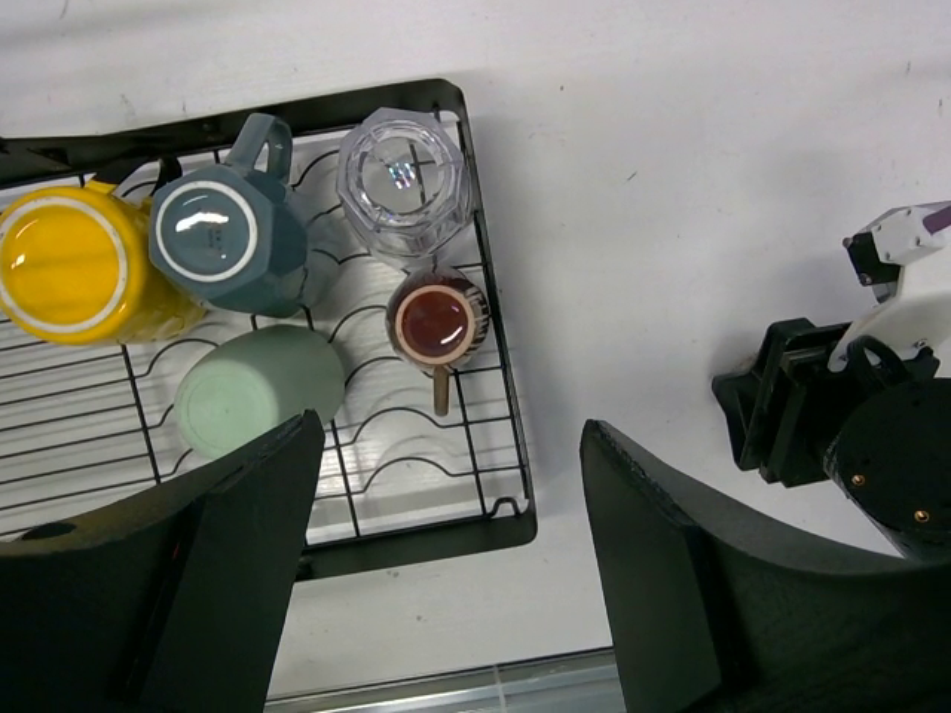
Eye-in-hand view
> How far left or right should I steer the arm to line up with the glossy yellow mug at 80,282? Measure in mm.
197 to the left
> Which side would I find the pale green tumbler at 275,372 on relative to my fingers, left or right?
left
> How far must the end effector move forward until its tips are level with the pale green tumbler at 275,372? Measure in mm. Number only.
102
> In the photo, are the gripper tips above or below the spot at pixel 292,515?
above
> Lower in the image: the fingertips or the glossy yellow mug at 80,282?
the fingertips
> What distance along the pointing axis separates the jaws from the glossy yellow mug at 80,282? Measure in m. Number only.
0.135
